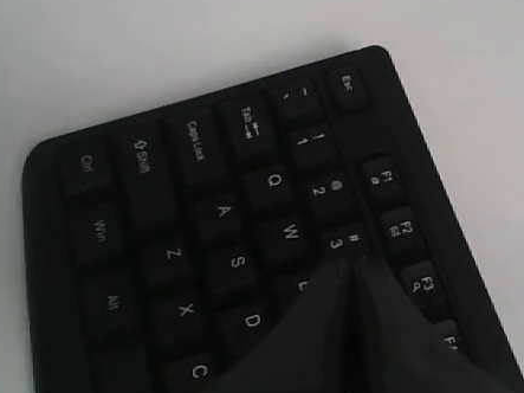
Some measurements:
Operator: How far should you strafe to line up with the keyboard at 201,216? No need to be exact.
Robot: 5 centimetres to the left
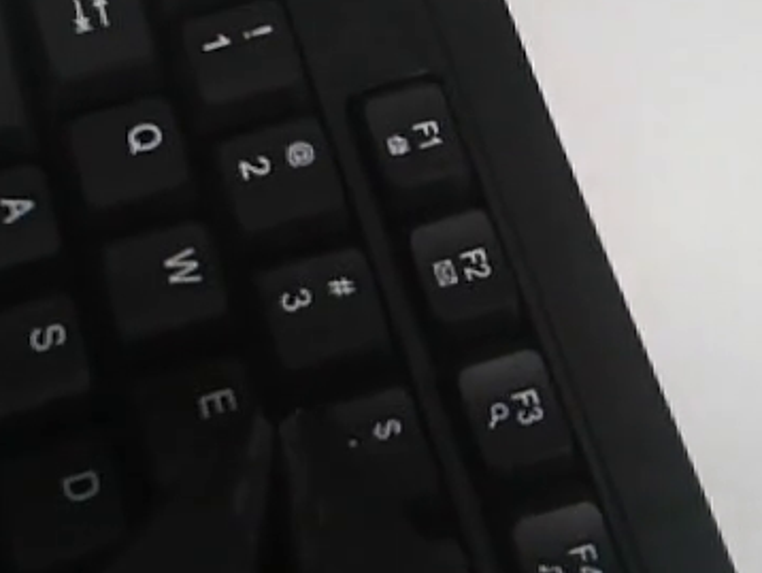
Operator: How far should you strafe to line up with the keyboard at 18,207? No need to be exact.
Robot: 3 centimetres to the left
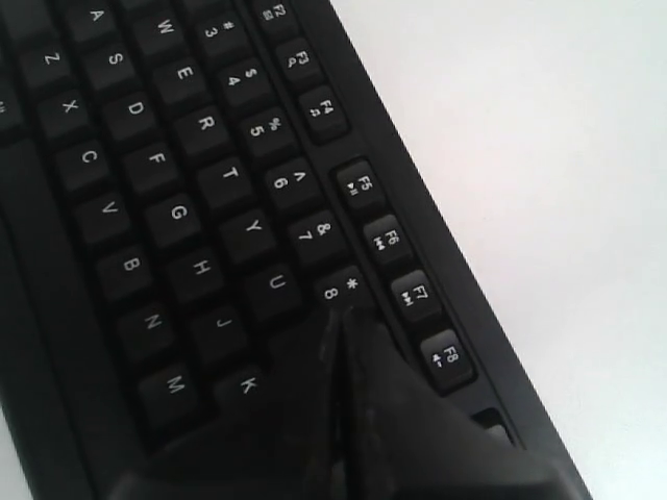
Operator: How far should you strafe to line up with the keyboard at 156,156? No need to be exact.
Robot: 6 centimetres to the left
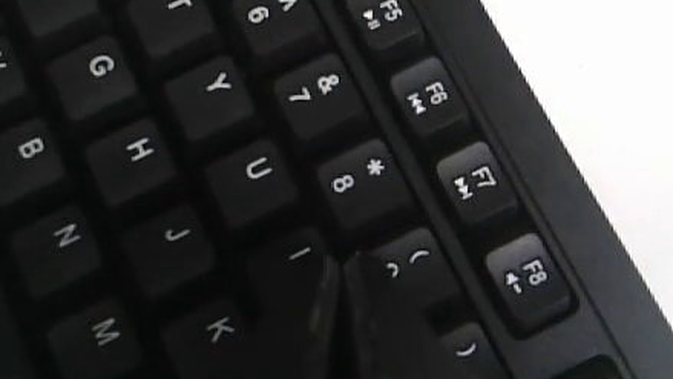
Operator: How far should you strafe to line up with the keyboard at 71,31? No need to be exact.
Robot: 5 centimetres to the left
